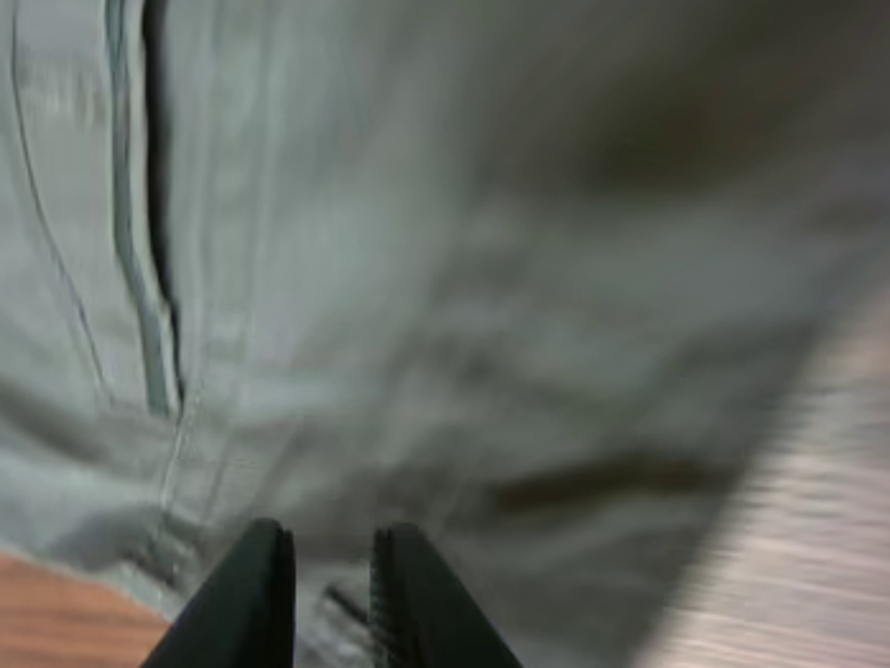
Quick one: fingertip distance to the grey cloth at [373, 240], in cm?

The distance from the fingertips to the grey cloth is 7.5 centimeters.

